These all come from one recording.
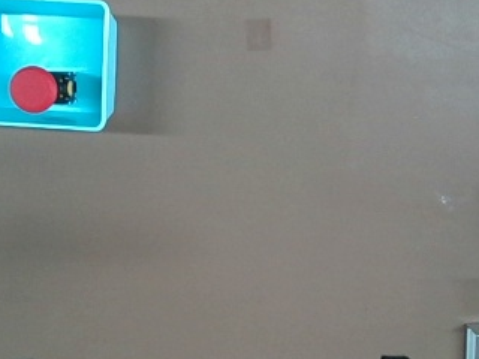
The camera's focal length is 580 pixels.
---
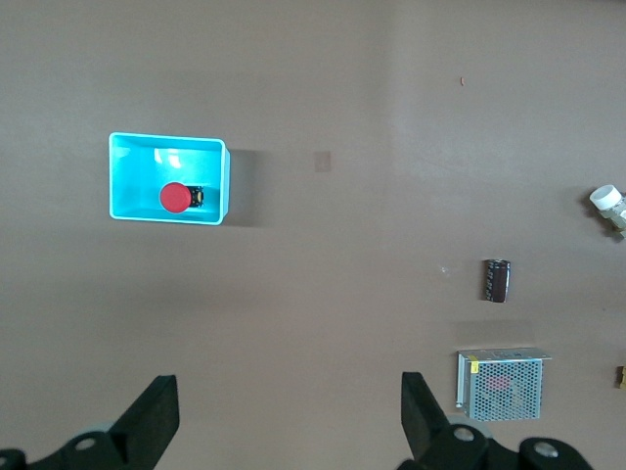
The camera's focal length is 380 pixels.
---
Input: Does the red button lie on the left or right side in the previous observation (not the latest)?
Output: Left.
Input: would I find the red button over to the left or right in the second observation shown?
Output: Left.
